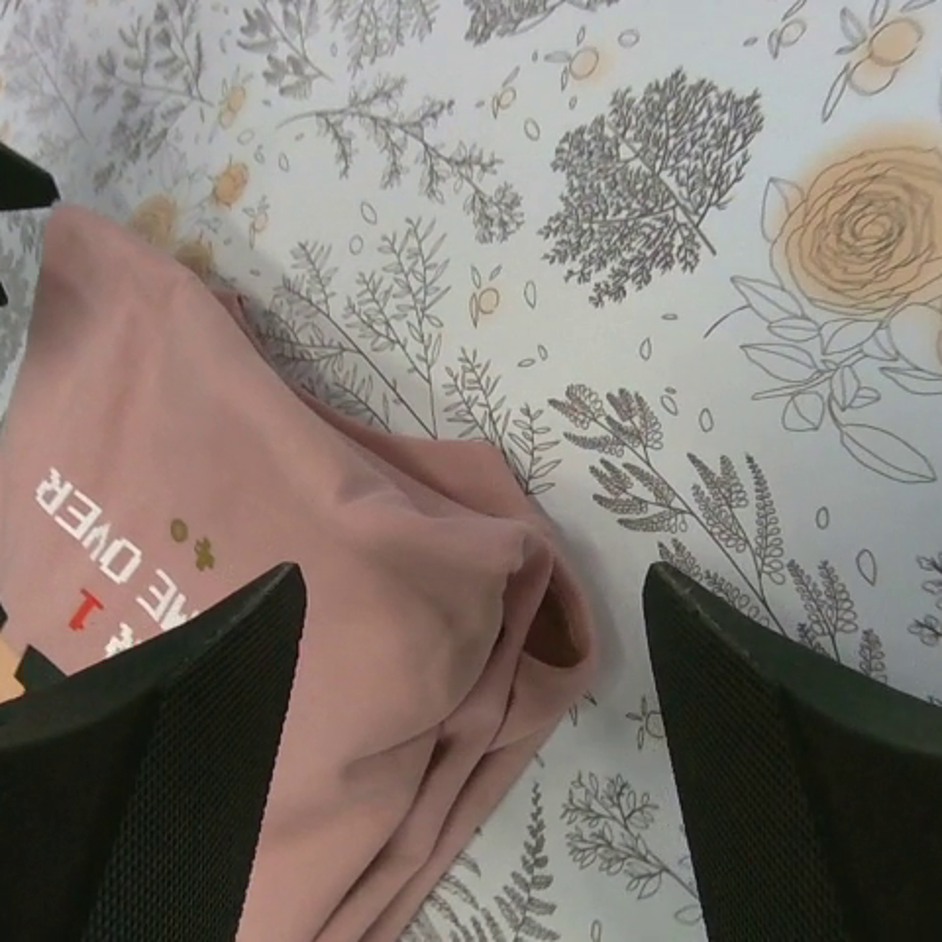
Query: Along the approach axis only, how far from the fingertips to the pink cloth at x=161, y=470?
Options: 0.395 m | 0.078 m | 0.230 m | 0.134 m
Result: 0.078 m
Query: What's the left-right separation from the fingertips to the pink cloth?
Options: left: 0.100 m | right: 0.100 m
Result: left: 0.100 m
